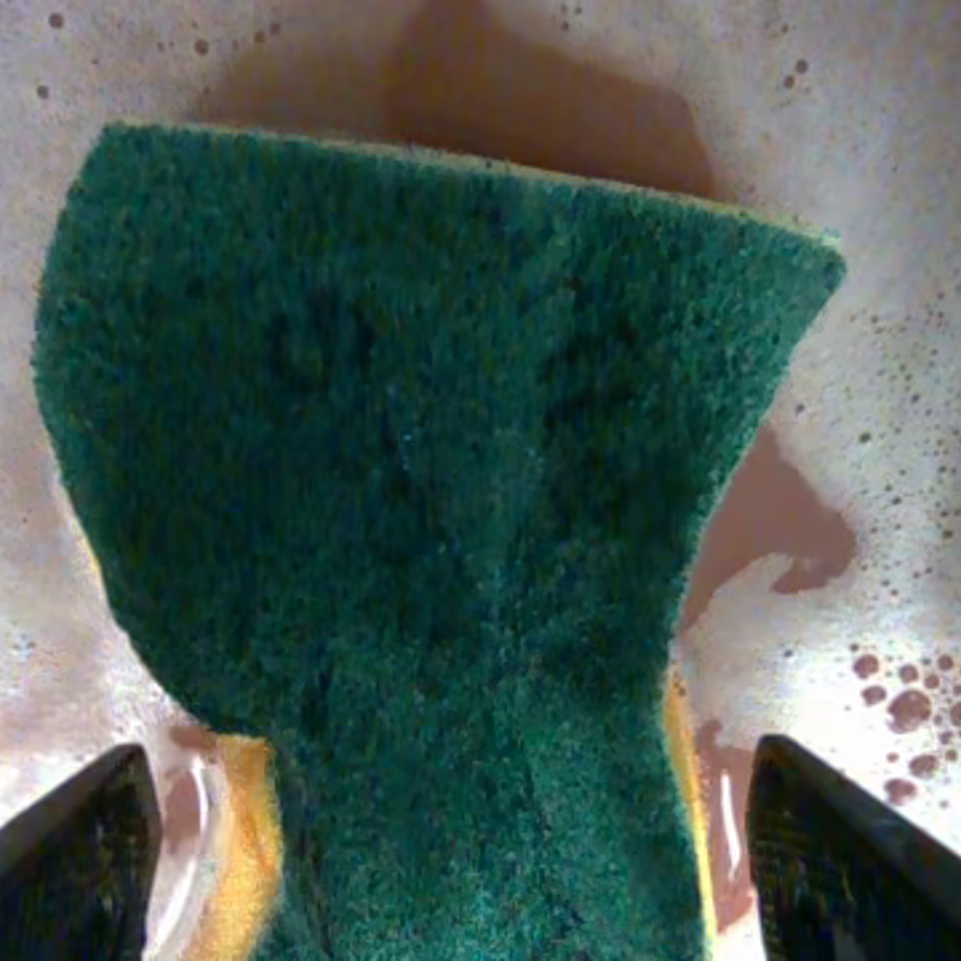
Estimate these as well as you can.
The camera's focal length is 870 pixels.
1. How far ahead, along the approach direction, is the sponge at (x=401, y=508) from the gripper fingers?
~0.3 inches
2. Across and up/down, how far is the sponge at (x=401, y=508) from where the TCP is pointing?
left 0.2 inches, up 1.2 inches
